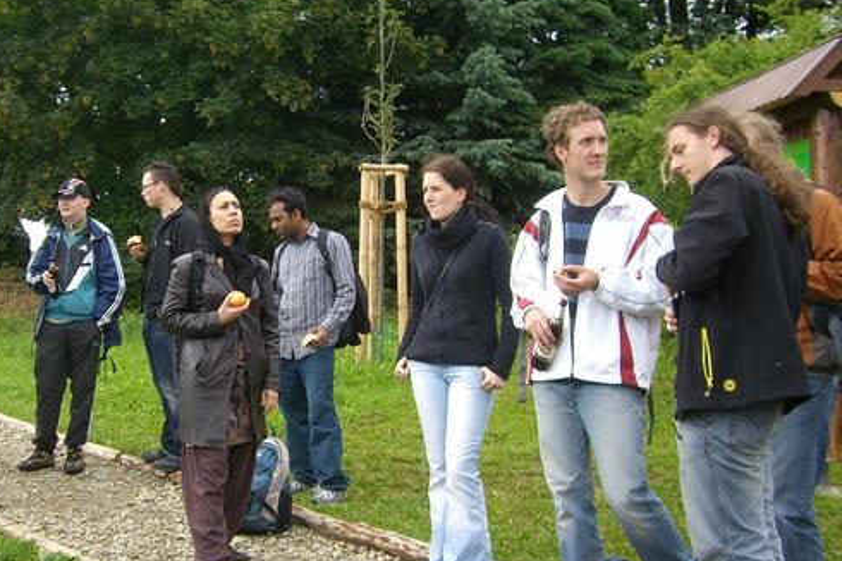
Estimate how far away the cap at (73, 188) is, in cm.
725.0
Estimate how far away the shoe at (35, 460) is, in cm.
745.5
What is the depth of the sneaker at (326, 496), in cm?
650.0
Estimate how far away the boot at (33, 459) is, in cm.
745.5
